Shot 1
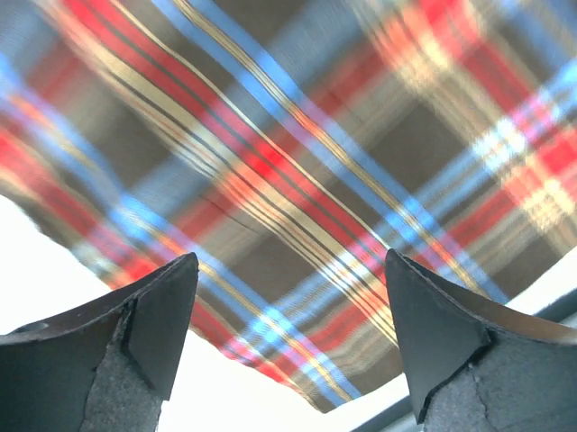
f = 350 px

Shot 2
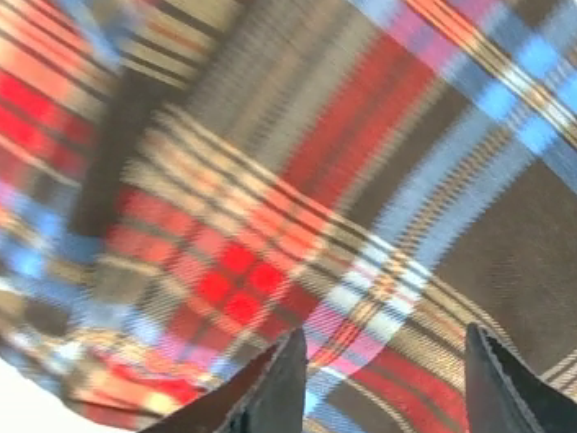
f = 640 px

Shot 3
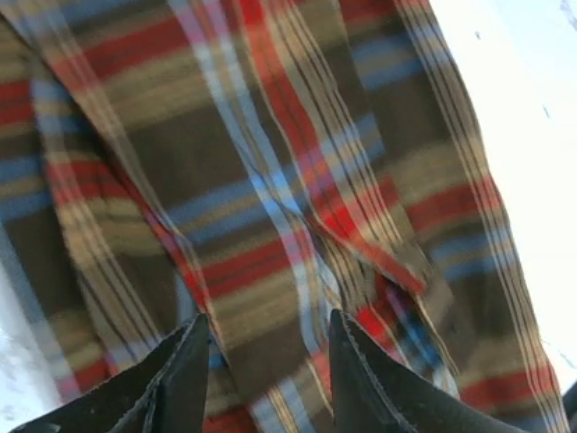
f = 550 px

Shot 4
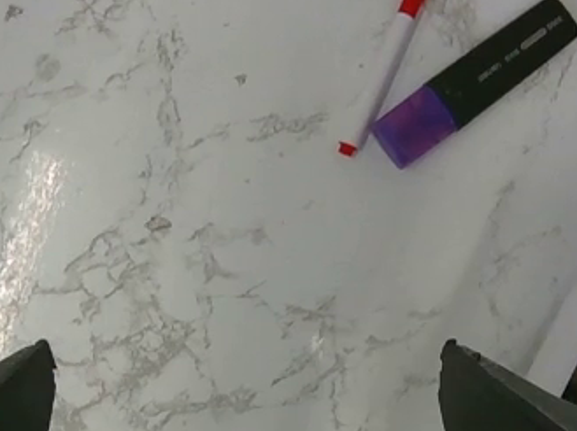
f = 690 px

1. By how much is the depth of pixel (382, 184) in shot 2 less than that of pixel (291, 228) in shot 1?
5.3 centimeters.
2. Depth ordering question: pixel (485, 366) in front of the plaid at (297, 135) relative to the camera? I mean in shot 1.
Yes.
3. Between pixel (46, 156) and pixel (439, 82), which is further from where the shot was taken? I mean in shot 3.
Pixel (439, 82).
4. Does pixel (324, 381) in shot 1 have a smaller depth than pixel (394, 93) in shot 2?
No.
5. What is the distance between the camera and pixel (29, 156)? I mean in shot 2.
19.3 centimeters.
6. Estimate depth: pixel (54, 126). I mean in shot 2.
18.8 centimeters.
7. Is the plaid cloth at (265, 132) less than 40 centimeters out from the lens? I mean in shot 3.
Yes.
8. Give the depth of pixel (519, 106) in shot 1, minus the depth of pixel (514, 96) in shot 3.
-17.8 centimeters.
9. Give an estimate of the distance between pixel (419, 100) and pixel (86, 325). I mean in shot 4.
19.7 centimeters.
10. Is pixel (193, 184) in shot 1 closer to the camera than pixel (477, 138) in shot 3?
Yes.
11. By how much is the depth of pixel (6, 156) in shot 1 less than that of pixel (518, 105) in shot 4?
13.3 centimeters.
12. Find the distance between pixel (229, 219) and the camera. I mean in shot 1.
21.8 centimeters.
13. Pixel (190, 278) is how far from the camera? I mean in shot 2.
18.6 centimeters.
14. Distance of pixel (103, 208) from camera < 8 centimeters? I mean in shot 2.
No.
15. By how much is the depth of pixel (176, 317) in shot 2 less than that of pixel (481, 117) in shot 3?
16.2 centimeters.
